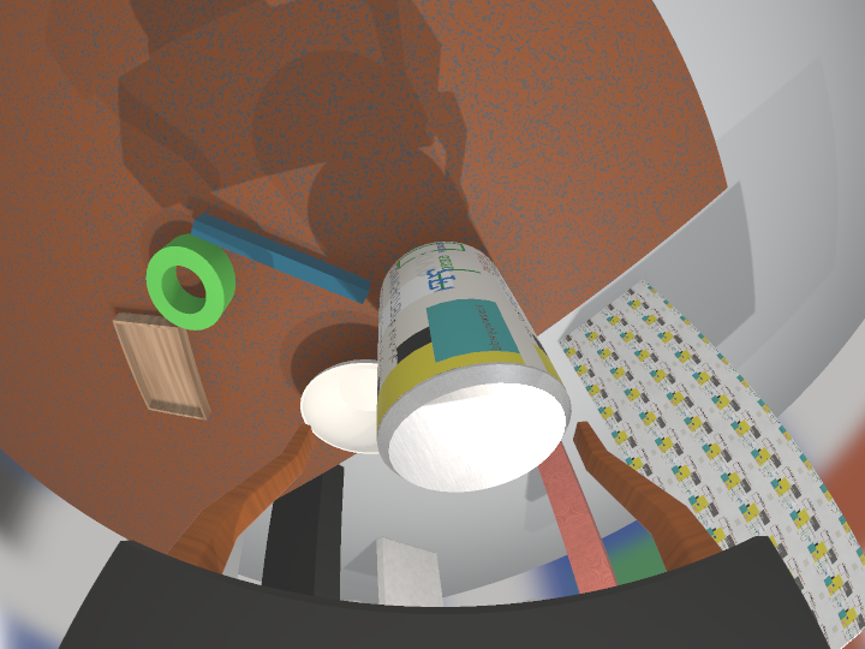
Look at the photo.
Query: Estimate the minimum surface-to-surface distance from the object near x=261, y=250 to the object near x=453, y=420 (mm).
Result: 7
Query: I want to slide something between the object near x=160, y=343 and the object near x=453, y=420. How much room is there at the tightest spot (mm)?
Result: 138
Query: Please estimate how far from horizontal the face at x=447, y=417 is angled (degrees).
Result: 0
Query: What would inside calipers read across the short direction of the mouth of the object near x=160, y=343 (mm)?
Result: 57
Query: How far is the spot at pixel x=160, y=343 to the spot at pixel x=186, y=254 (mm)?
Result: 95
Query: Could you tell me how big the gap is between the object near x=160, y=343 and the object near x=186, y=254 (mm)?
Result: 10
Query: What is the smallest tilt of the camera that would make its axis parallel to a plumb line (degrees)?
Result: 35
